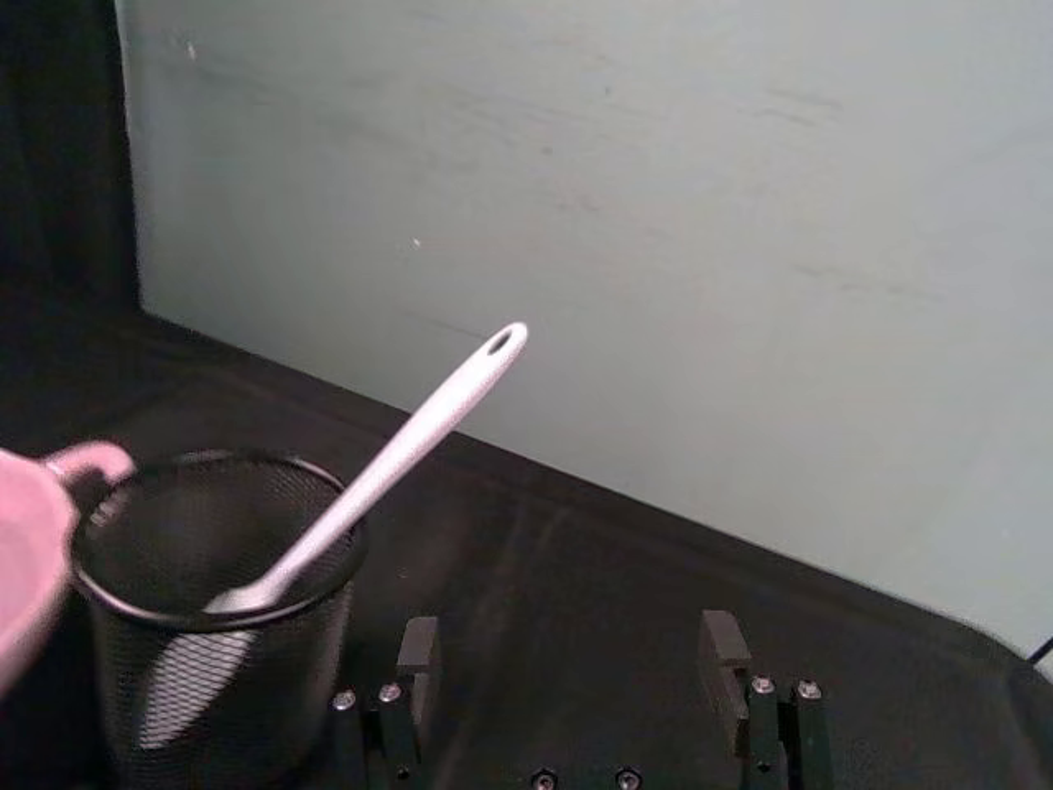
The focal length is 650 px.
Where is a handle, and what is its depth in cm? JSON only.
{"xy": [469, 382], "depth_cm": 21.3}
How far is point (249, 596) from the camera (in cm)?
22.0
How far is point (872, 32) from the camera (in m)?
0.57
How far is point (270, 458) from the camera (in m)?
0.24
